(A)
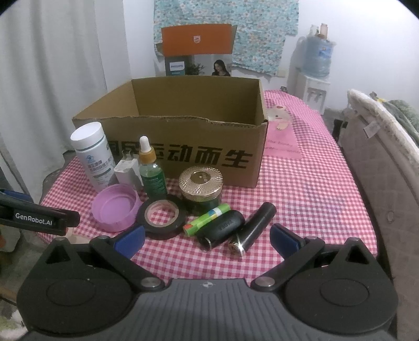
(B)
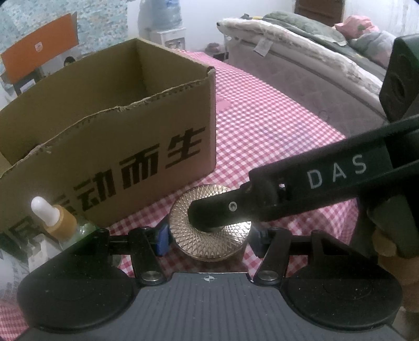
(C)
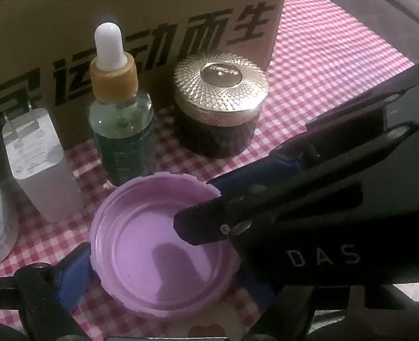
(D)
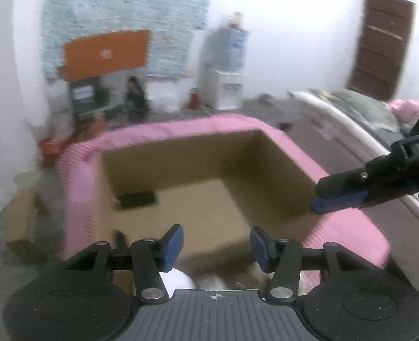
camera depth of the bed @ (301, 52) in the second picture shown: 0.446 meters
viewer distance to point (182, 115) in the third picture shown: 0.184 meters
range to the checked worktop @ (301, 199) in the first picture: 0.268 meters
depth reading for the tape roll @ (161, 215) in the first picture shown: 0.255 meters
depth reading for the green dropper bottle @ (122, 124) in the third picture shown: 0.141 meters
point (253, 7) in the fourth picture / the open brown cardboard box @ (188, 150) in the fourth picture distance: 1.915 meters
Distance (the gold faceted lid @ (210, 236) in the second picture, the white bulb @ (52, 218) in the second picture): 0.097 meters
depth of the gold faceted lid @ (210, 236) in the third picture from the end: 0.115 meters
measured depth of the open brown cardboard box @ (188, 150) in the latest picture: 0.381 meters
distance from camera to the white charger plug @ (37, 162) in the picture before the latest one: 0.134 meters
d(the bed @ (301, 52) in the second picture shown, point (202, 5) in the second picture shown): 1.664 meters
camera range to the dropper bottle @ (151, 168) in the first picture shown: 0.243 meters
